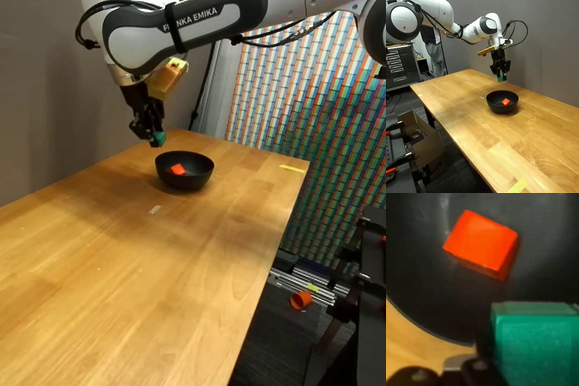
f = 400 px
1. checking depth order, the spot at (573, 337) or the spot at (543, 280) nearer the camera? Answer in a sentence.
I'd say the spot at (573, 337).
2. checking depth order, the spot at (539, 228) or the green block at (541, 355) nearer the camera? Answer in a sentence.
I'd say the green block at (541, 355).
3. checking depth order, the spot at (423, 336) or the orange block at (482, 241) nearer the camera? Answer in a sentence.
I'd say the orange block at (482, 241).
